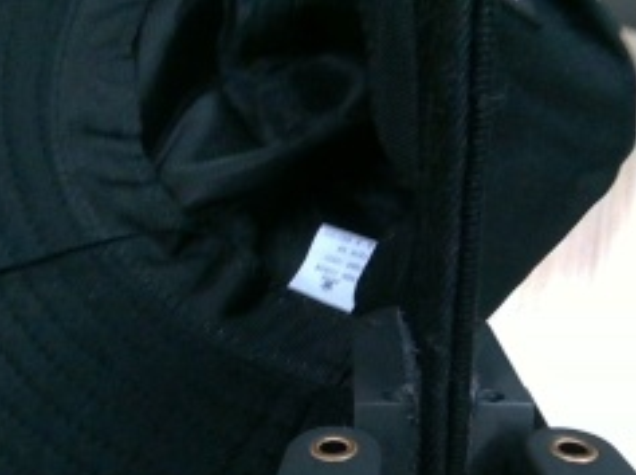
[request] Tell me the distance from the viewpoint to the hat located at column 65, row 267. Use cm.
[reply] About 17.6 centimeters
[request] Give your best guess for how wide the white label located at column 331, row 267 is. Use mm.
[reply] About 18 millimeters
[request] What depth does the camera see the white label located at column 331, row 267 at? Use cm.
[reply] About 18.7 centimeters
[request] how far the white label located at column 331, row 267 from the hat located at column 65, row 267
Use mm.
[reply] About 81 millimeters
